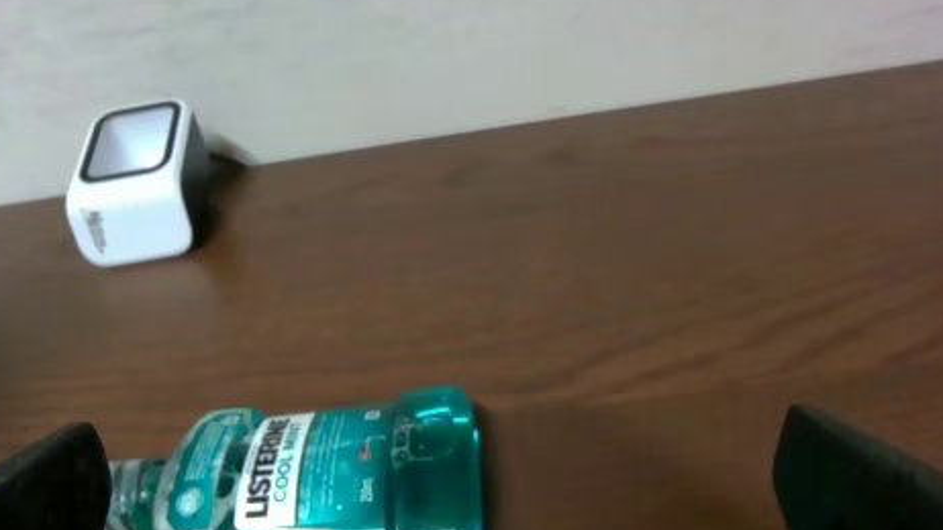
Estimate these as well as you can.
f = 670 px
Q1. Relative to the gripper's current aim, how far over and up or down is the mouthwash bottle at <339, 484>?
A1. Adjust 34 mm left and 119 mm down.

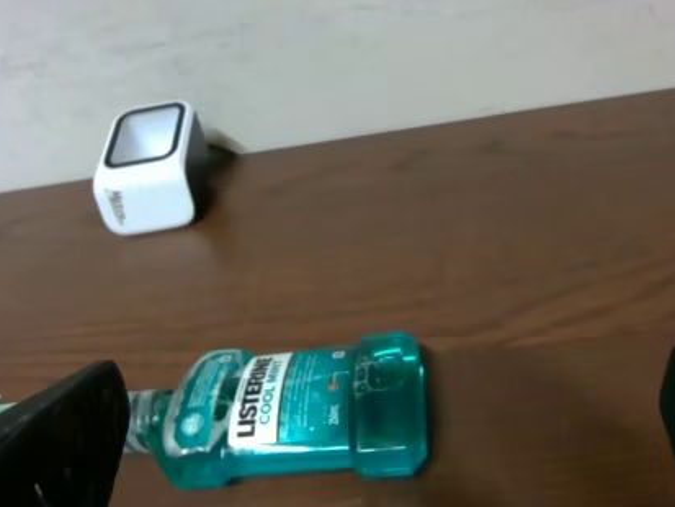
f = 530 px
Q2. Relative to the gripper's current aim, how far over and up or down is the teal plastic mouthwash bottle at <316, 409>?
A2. Adjust 32 mm left and 119 mm down.

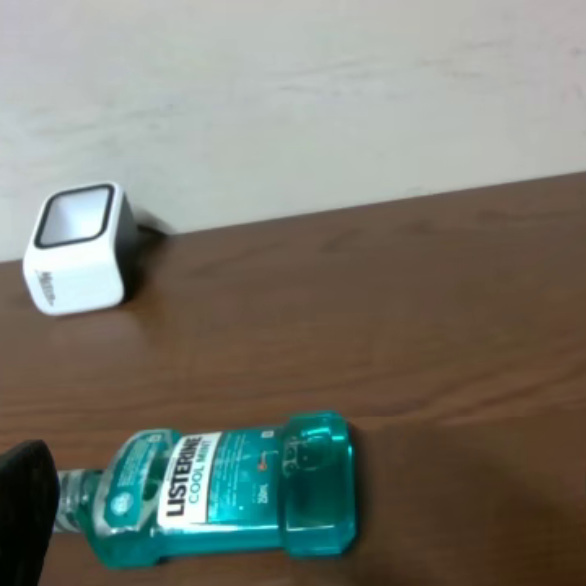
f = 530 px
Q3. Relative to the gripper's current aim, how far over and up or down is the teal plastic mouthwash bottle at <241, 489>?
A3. Adjust 34 mm left and 119 mm down.

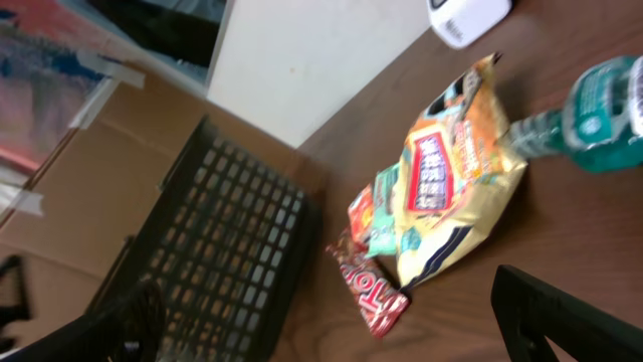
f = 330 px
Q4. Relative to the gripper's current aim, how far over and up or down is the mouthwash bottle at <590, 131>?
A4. Adjust 162 mm right and 17 mm up.

